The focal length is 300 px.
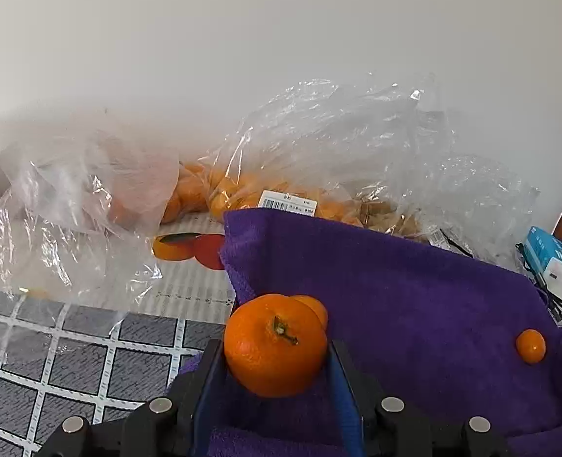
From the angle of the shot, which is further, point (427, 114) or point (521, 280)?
point (427, 114)

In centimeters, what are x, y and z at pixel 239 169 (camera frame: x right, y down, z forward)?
(-4.3, -6.2, 31.1)

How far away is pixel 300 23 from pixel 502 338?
15.85 inches

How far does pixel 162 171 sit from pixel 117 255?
0.11 metres

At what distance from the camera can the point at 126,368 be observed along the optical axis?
0.15 meters

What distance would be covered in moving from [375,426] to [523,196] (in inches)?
15.45

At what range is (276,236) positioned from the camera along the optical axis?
0.839ft

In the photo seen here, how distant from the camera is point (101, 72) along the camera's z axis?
0.30 metres

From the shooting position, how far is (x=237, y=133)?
0.31 m

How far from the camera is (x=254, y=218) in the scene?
0.834 ft

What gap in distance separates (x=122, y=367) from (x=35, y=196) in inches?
6.58

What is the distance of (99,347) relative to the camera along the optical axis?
0.15m

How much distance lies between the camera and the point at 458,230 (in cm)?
31.1

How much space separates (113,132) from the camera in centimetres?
34.1

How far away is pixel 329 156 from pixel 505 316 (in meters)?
0.27

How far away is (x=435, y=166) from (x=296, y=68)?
0.683 feet

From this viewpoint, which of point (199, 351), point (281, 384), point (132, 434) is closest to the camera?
point (132, 434)

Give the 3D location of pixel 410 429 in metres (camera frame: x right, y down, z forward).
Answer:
(0.034, 0.049, 0.059)

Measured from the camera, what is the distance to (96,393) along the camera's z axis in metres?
0.13

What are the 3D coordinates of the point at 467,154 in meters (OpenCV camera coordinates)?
(0.247, -0.107, 0.340)

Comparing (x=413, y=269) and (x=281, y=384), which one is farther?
(x=413, y=269)

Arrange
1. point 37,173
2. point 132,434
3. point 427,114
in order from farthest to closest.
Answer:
point 427,114 → point 37,173 → point 132,434

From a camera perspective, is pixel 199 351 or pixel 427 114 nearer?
pixel 199 351
